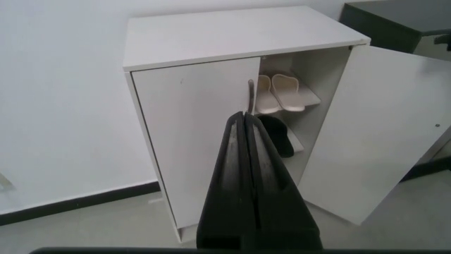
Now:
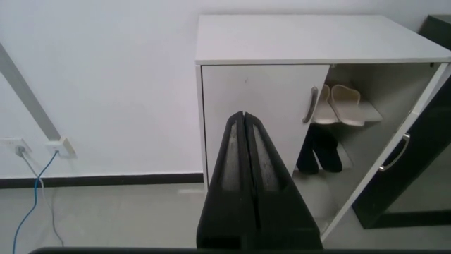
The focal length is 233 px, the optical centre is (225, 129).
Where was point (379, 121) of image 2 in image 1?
[318, 104]
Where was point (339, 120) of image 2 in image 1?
[282, 107]
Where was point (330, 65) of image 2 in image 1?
[260, 57]
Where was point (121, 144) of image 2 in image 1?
[68, 165]
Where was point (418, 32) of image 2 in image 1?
[338, 19]
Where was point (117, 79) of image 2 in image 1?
[48, 96]
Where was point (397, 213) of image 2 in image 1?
hidden
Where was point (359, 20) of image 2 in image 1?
[286, 11]
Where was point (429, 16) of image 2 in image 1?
[345, 4]
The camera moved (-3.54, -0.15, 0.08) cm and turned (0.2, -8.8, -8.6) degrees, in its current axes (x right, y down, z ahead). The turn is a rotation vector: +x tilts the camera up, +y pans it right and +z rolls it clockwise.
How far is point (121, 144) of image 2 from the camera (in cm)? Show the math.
In image 1: (68, 165)
Lens distortion: small
Without the rotation = (68, 165) rotated by (-0.2, 8.8, 8.6) degrees = (112, 143)
Parallax in x = 112 - 121 = -9 px, too small to triangulate
Estimated depth ~ 81.6 cm
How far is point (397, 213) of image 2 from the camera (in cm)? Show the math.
In image 1: hidden, so can't triangulate
Estimated depth ~ 82.8 cm
